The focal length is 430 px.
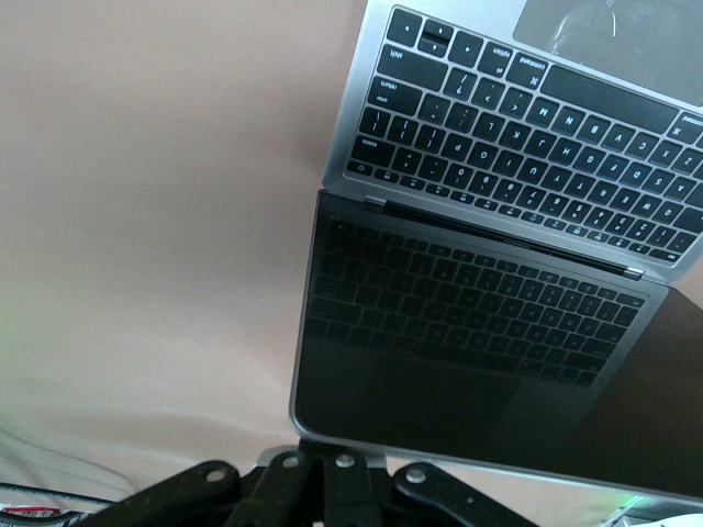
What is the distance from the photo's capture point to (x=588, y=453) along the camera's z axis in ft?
0.533

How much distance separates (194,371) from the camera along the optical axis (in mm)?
401

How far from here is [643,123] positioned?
0.273m

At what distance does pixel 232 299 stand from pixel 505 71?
0.854 ft

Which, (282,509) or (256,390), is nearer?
(282,509)

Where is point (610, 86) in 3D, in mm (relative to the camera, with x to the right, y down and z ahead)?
(157, -112, 259)

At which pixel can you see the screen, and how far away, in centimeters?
(471, 329), 21.1 centimeters

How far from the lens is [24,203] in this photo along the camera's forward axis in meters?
0.301

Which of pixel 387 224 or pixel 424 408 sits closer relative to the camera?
pixel 424 408

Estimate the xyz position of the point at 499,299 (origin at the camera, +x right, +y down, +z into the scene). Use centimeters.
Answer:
(8.3, 1.8, 24.5)

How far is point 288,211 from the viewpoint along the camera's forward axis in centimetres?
30.9

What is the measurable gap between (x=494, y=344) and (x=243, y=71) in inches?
8.36

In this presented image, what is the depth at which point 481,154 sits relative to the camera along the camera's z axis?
0.282 m

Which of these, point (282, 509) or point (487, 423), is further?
point (487, 423)

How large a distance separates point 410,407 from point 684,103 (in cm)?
26.7

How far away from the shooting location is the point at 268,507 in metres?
0.091

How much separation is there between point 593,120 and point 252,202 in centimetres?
23.4

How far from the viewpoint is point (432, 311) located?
216 millimetres
